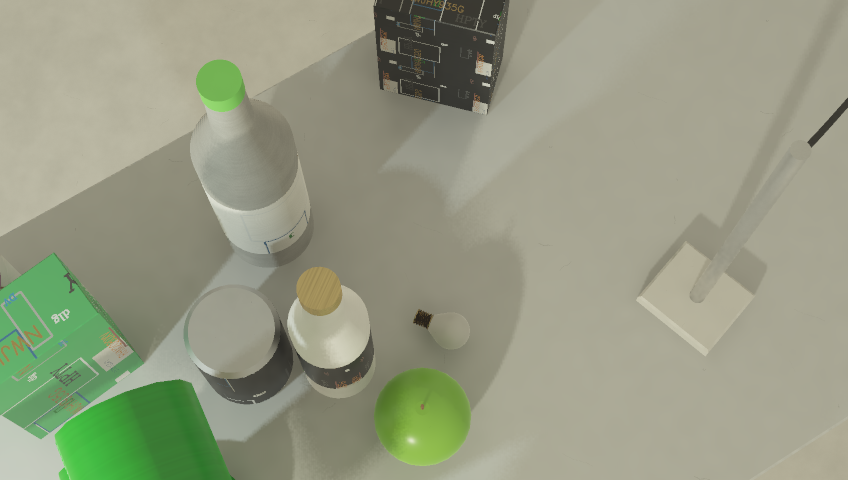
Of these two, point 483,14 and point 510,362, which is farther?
point 510,362

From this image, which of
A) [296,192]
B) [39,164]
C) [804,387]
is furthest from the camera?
[39,164]

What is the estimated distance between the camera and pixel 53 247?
117.0cm

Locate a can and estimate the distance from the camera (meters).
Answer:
[239,343], 1.031 meters

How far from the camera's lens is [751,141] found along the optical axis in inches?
47.14

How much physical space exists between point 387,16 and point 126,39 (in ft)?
3.329

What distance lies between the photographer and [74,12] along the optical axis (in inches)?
79.06

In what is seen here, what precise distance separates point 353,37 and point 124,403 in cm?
124.8

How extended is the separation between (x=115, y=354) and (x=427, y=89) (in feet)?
1.144

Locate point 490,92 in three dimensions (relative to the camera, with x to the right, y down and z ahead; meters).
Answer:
(0.057, -0.127, 1.172)

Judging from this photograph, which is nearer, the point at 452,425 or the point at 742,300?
the point at 452,425

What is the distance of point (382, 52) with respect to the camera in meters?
1.138

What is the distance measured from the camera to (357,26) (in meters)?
2.000

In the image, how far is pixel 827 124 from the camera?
35.88 inches

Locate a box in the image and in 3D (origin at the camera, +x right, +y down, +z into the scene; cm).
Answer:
(441, 49), at (1.4, -15.4, 110.3)

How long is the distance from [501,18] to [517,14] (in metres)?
0.165

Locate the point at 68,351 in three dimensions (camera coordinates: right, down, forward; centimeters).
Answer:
(-26.1, 8.2, 100.1)

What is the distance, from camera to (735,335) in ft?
3.755

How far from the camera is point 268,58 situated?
6.512 feet
